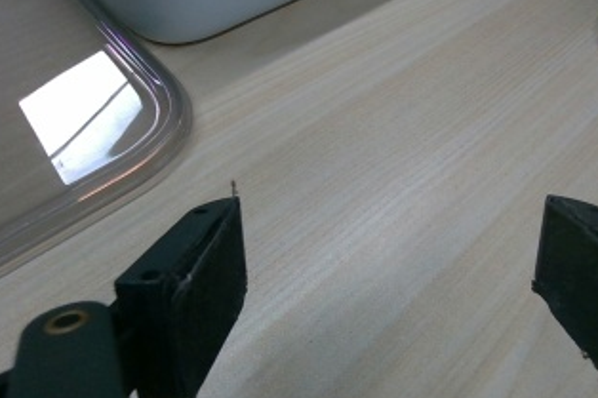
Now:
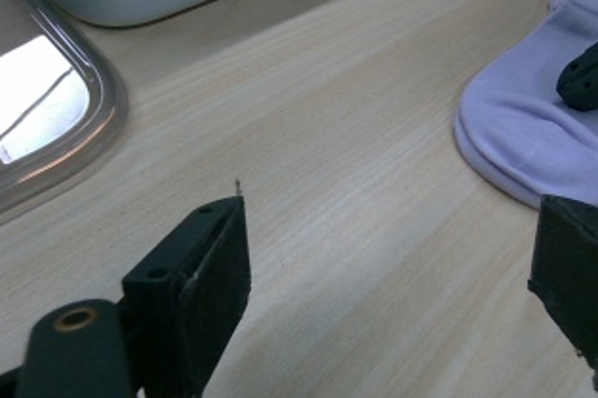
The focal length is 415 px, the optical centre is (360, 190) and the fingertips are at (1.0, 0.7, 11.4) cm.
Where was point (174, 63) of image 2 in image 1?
[232, 75]
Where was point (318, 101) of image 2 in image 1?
[368, 106]
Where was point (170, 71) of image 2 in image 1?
[229, 82]
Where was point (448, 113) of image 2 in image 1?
[495, 113]
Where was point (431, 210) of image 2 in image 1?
[482, 208]
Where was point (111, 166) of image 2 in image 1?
[180, 173]
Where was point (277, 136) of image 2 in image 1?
[329, 140]
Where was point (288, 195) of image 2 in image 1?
[343, 195]
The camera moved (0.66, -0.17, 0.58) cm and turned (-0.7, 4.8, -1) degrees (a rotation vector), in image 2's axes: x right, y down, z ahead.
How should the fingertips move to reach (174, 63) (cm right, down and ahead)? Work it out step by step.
Match in image 1: (232, 75)
Lens distortion: small, but the point shifts too little to triangulate reliably
Depth ≈ 17.6 cm
Right of the camera = (x - centre x) · depth / focal length = (174 - 360) · 17.6 / 415 = -7.9 cm
Down from the camera = (y - centre y) · depth / focal length = (63 - 190) · 17.6 / 415 = -5.4 cm
From the fingertips = (right, down, depth) - fingertips = (-7.9, -5.4, 17.6) - (1.0, 0.7, 11.4) = (-8.9, -6.1, 6.2) cm
Between the fingers? no
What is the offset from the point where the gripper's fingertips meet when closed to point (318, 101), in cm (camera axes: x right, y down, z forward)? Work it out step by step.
Match in image 1: (368, 106)
Lens distortion: small
Without the rotation = (368, 106) rotated by (0.7, -4.8, 1) degrees = (335, 100)
Disparity in x = 335 - 318 = 17 px
Pixels from centre = 335 - 360 = -25 px
Depth = (focal length · move right - pixels from centre · move ahead) / disparity = (415 · 0.66 - (-25) · 0.58) / 17 = (273.9 - (-14.5)) / 17 = 288.4 / 17 = 17.0 cm
Right of the camera = (x - centre x) · depth / focal length = (318 - 360) · 17.0 / 415 = -1.7 cm
Down from the camera = (y - centre y) · depth / focal length = (101 - 190) · 17.0 / 415 = -3.6 cm
From the fingertips = (right, down, depth) - fingertips = (-1.7, -3.6, 17.0) - (1.0, 0.7, 11.4) = (-2.7, -4.3, 5.6) cm
Between the fingers? no
